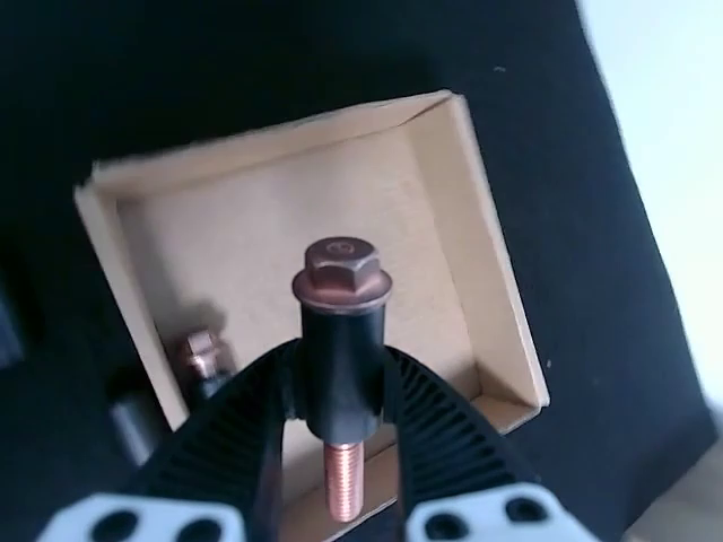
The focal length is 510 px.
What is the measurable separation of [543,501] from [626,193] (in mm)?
357

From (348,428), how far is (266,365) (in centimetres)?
2.5

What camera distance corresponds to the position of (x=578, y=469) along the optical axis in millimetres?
342

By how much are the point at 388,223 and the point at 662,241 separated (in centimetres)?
24.1

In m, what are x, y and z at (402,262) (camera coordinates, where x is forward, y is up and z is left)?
(0.284, 0.001, -0.026)

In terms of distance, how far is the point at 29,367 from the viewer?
207mm

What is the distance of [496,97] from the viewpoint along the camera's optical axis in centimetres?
32.2

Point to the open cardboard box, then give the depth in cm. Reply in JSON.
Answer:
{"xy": [475, 260], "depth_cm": 28.5}

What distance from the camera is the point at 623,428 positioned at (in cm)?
36.5

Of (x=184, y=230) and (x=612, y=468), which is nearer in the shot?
(x=184, y=230)

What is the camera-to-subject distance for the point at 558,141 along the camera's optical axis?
34.7 cm

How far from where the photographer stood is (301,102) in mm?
265

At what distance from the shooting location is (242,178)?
246 millimetres

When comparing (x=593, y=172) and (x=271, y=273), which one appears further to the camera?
(x=593, y=172)

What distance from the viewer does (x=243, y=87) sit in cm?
25.1

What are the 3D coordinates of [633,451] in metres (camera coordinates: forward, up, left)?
(0.369, -0.134, -0.199)

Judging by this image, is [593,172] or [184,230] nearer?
[184,230]

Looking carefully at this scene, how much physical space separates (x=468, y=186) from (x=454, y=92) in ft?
0.233
